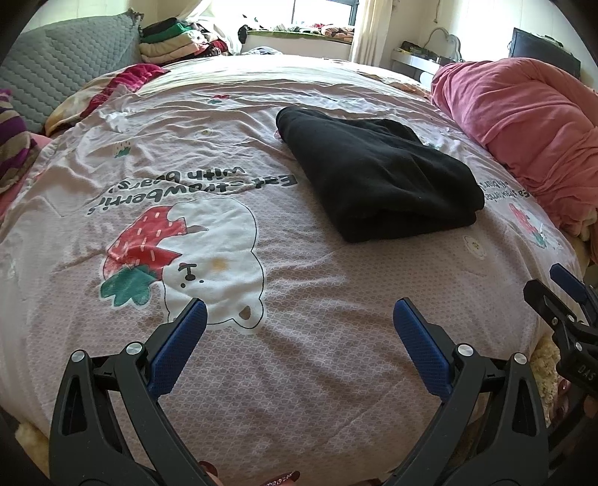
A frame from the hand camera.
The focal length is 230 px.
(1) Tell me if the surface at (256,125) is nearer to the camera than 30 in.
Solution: yes
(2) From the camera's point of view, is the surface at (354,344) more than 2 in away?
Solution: yes
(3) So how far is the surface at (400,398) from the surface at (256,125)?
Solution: It's about 16.2 in.
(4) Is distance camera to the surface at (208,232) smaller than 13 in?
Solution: yes
